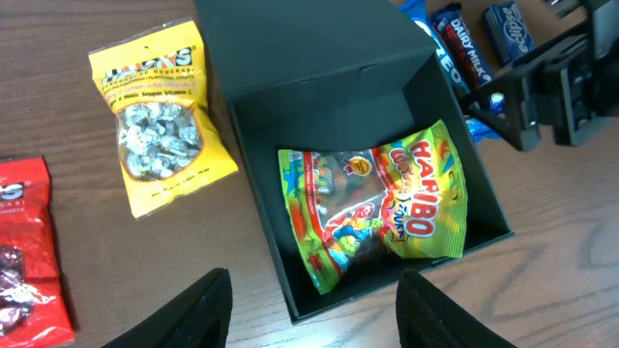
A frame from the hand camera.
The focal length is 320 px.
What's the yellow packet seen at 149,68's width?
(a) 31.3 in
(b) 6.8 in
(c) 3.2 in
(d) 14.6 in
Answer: (c) 3.2 in
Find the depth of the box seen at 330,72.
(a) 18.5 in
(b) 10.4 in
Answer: (b) 10.4 in
